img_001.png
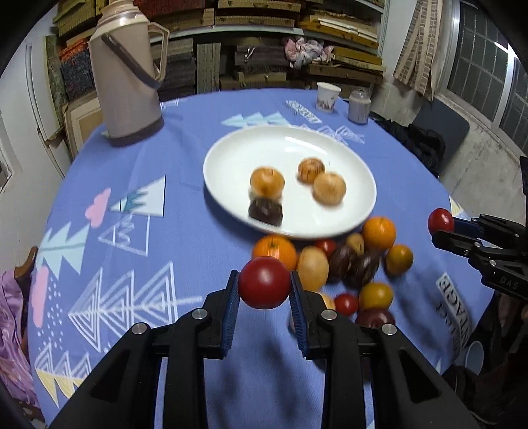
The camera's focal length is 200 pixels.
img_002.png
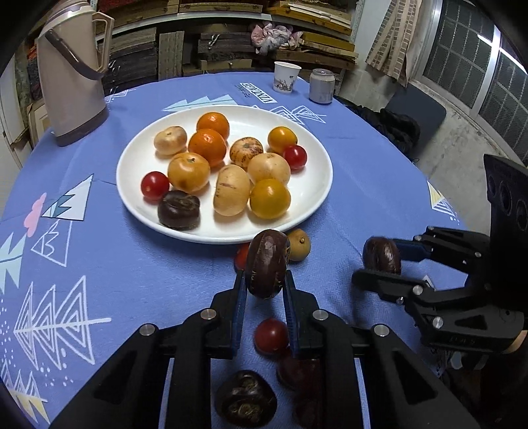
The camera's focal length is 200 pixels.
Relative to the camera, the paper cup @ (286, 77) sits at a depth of 42.6 centimetres.
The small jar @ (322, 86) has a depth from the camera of 40.7 centimetres.
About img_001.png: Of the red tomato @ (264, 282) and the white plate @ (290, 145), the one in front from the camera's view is the red tomato.
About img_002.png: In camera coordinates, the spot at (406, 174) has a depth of 31.7 centimetres.
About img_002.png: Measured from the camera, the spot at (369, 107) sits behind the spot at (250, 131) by 102.7 centimetres.
